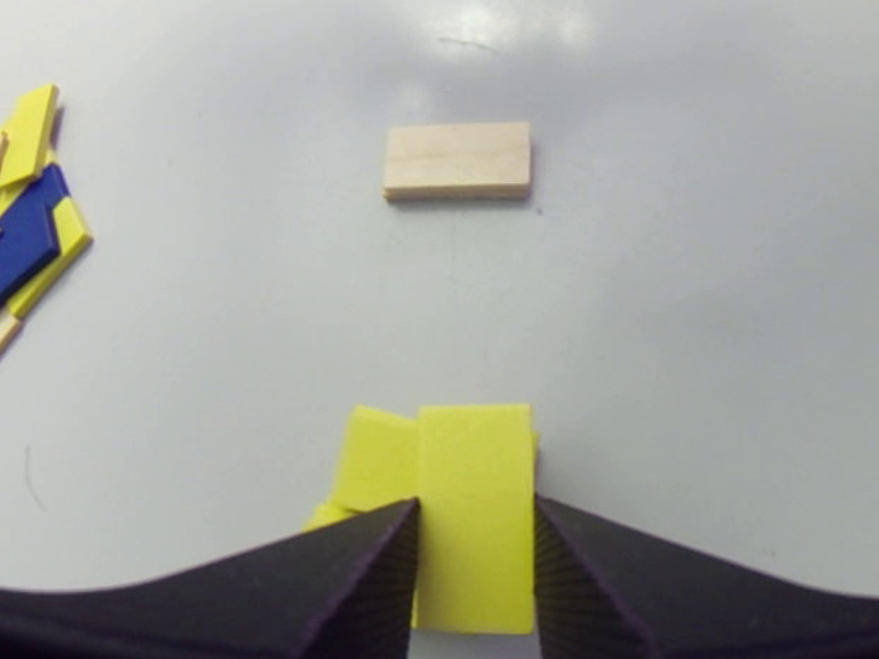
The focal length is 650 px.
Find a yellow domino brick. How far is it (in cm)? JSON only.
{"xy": [476, 467], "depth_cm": 13.9}
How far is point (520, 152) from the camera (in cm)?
16.6
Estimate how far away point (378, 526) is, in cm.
11.0
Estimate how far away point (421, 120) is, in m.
0.181
